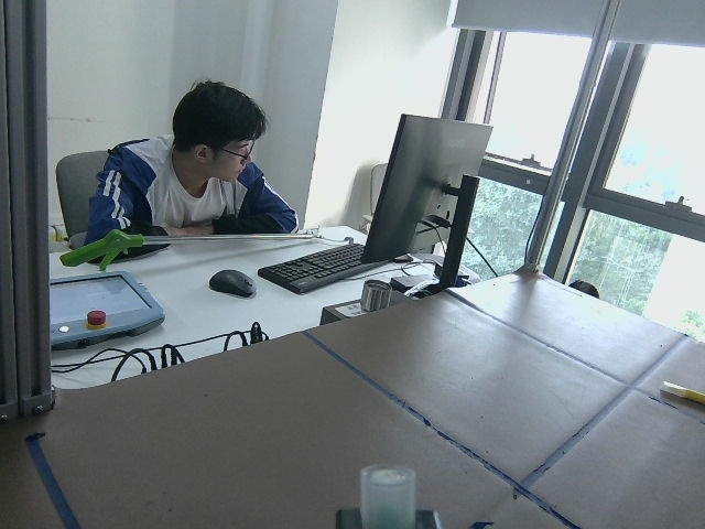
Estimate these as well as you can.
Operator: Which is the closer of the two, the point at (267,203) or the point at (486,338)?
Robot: The point at (486,338)
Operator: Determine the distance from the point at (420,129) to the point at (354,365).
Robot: About 529 mm
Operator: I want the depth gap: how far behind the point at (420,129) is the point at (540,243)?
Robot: About 279 mm
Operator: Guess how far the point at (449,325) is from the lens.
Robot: About 960 mm
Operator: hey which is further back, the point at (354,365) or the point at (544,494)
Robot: The point at (354,365)
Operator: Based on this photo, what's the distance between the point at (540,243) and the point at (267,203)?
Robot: About 811 mm
